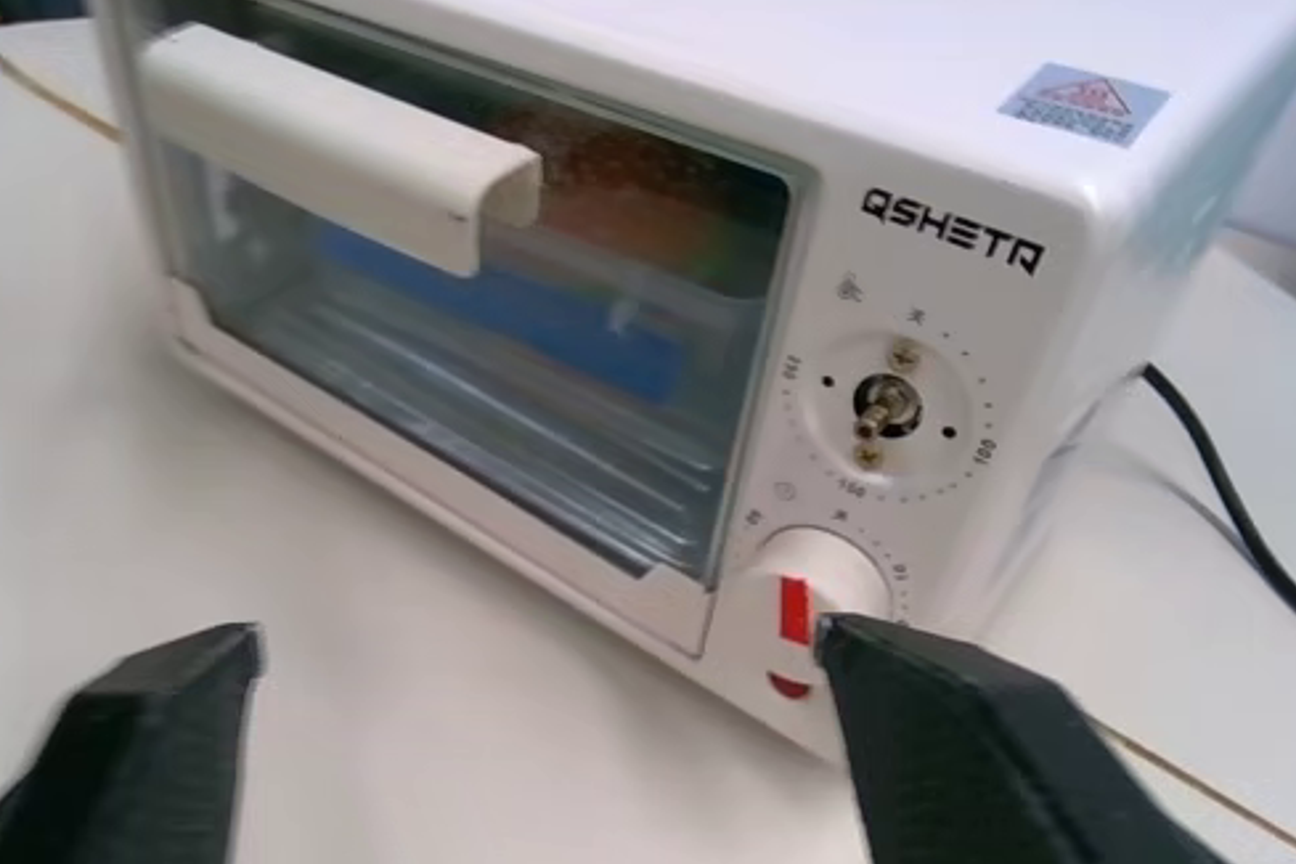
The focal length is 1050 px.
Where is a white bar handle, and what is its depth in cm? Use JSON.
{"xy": [340, 149], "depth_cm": 24.6}
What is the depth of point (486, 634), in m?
0.349
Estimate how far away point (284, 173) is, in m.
0.265
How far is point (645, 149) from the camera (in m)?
0.244
